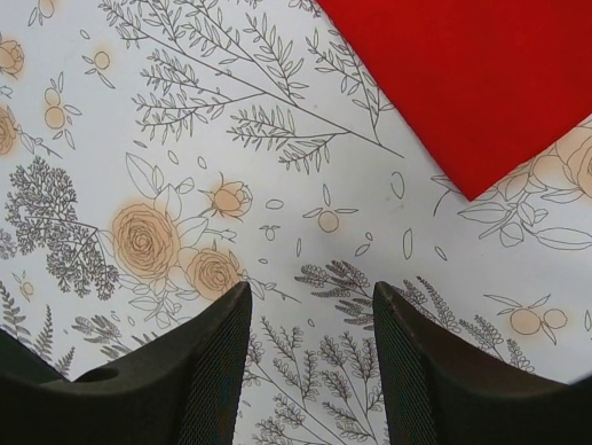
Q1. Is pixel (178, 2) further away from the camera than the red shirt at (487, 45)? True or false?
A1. true

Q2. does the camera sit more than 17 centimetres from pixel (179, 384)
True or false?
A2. false

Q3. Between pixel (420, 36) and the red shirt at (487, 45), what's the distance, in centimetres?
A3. 2.4 centimetres

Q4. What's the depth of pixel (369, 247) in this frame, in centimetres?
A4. 19.0 centimetres

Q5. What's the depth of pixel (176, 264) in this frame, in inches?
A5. 8.9 inches

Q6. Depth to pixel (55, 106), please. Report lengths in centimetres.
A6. 23.2 centimetres

